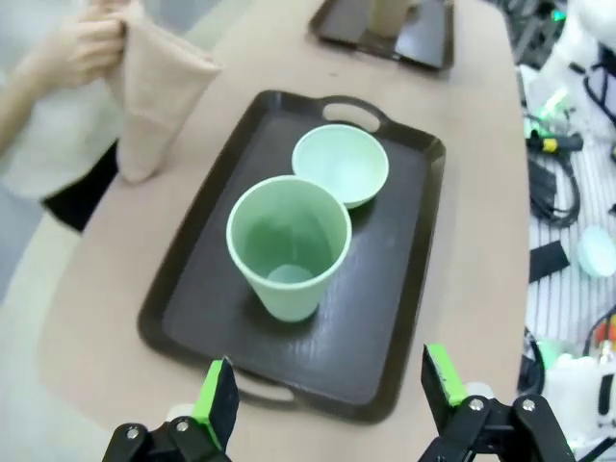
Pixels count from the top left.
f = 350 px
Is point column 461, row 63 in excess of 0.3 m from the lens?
yes

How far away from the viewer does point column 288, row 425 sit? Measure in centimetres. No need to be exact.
33

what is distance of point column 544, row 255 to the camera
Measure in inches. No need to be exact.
22

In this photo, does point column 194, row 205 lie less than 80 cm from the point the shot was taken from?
yes

